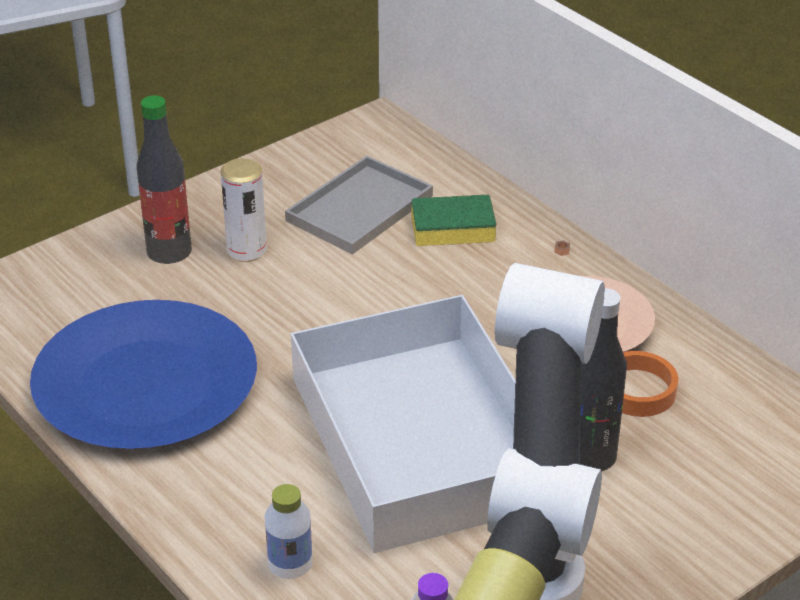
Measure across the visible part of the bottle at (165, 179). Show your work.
Real size ≈ 5.8 cm
Opposite edges: (138, 182), (184, 177)
Apparent size = √((184 − 138)² + (182 − 177)²) = 46 px
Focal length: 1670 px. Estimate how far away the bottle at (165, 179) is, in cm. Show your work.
Depth = focal length × real size / apparent size = 1670 × 5.8 / 46 = 210.6 cm
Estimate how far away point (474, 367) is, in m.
2.035
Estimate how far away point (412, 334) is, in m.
2.044
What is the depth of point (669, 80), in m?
2.006
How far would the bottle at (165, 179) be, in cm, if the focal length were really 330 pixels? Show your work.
Depth = focal length × real size / apparent size = 330 × 5.8 / 46 = 41.6 cm
